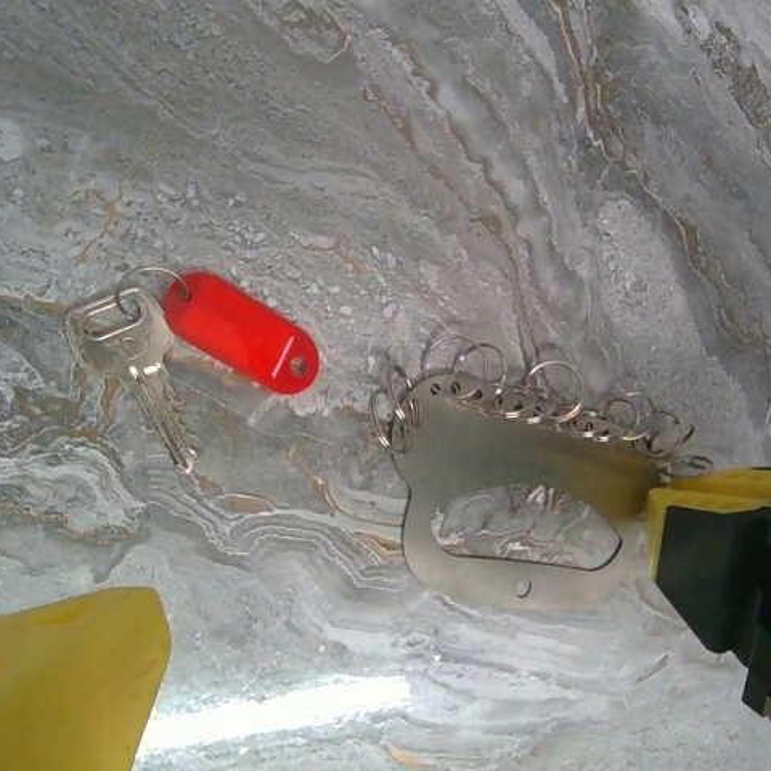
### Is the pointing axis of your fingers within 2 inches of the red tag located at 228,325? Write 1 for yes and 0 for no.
0

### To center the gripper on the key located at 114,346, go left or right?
left

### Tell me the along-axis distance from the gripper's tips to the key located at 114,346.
3.5 inches

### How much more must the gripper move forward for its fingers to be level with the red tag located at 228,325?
4.0 inches

